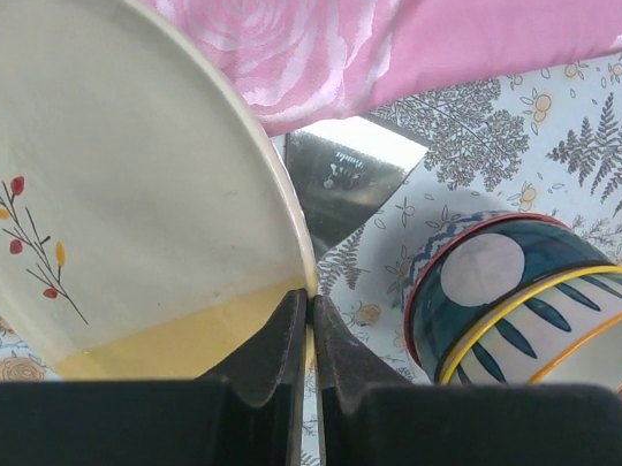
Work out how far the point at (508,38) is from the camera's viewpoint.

24.4 cm, roughly.

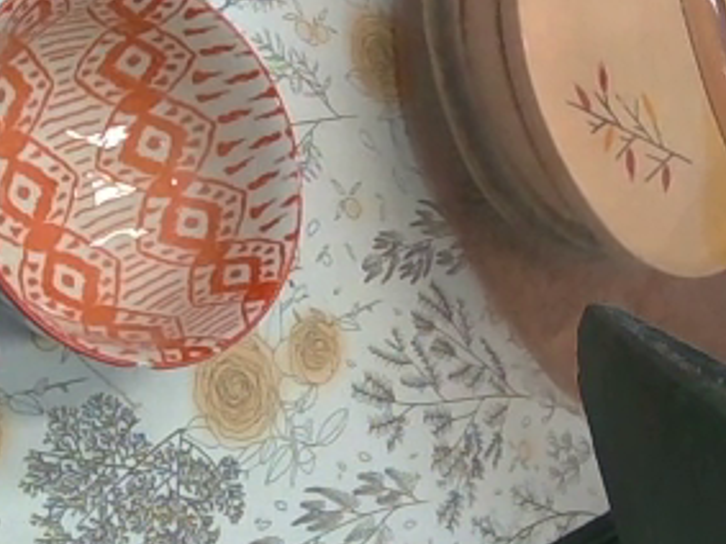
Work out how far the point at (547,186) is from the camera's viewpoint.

41.9 cm, roughly.

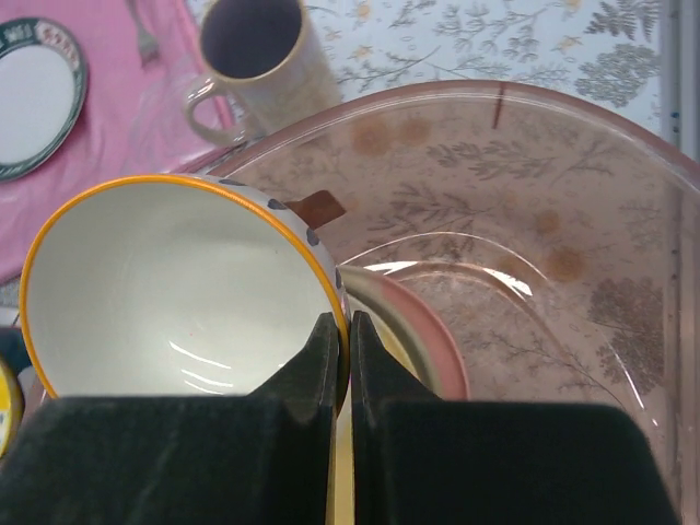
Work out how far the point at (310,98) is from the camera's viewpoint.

35.2 cm, roughly.

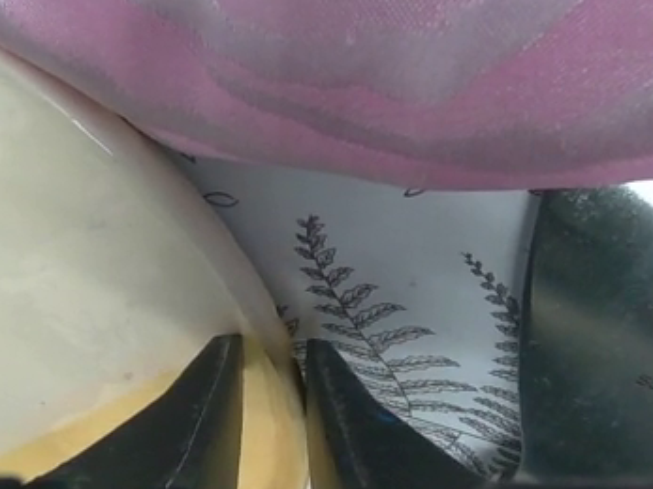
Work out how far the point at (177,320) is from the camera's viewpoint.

14.6 cm, roughly.

